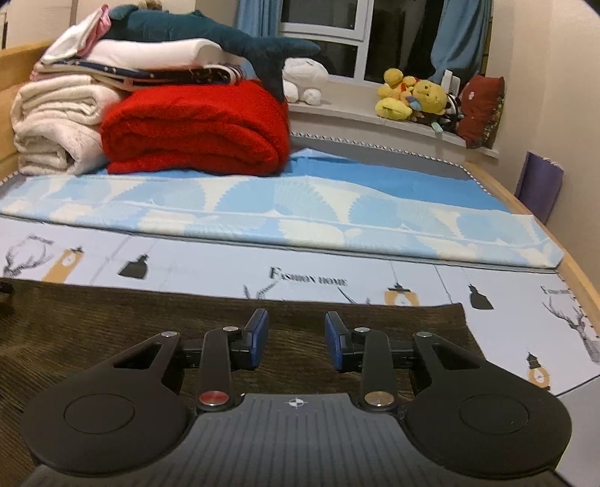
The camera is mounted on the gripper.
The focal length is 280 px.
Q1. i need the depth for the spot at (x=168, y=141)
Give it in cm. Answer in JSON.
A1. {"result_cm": 65.6}

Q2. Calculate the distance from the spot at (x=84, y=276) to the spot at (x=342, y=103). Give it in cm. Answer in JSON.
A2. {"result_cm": 121.3}

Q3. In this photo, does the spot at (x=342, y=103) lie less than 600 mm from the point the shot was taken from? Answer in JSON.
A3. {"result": false}

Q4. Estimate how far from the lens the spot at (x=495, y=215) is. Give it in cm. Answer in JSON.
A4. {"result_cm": 68.3}

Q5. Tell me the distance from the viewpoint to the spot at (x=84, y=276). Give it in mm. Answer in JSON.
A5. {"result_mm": 389}

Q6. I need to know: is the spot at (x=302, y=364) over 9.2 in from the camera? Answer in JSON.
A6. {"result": true}

